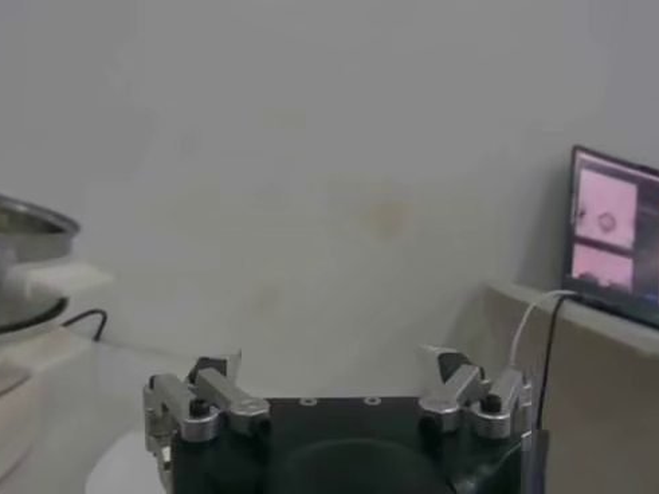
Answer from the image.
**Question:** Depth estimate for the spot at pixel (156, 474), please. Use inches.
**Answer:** 16.3

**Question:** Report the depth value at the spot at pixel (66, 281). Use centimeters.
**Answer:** 32.2

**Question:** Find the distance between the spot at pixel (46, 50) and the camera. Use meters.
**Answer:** 0.640

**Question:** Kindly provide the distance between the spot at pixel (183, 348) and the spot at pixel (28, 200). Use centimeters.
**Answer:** 32.7

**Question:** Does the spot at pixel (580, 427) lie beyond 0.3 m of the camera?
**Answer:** yes

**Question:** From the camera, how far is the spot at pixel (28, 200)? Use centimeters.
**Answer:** 65.7

